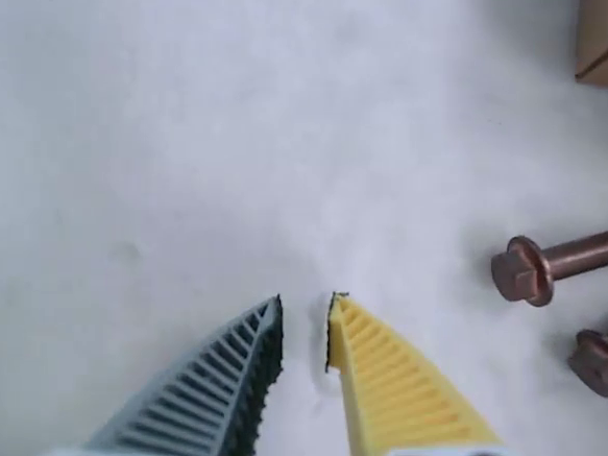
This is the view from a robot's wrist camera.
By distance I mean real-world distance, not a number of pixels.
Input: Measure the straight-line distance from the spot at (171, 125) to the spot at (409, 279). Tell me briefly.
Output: I'd say 9.4 cm.
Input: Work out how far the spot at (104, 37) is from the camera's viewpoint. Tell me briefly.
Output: Roughly 16.5 cm.
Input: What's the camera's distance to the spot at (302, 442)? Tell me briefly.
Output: The camera is 14.6 cm from the spot at (302, 442).
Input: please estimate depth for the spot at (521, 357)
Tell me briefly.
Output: It's roughly 14.6 cm from the lens.
